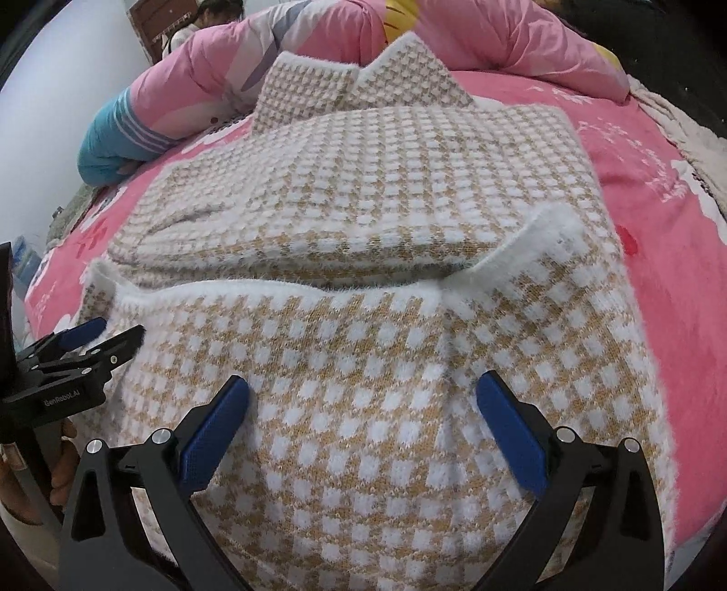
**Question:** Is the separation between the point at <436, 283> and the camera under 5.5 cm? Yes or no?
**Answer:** No.

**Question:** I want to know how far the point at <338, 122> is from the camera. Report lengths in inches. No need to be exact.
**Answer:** The point at <338, 122> sits about 7 in away.

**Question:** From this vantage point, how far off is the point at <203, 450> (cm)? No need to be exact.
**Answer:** Maybe 7 cm.

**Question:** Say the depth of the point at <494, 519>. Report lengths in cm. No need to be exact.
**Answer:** About 7 cm from the camera.

